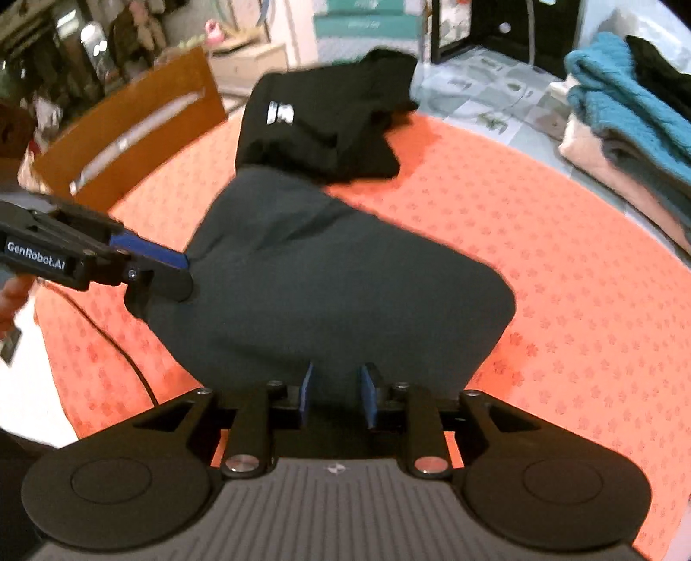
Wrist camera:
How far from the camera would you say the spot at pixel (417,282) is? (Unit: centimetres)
19.4 centimetres
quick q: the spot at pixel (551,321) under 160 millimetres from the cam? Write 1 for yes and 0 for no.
0
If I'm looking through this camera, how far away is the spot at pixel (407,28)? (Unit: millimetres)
338 millimetres
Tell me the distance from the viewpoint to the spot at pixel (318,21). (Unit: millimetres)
361 millimetres
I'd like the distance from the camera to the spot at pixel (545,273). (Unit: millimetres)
259 millimetres
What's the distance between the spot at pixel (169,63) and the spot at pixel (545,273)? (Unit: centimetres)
72.9 centimetres
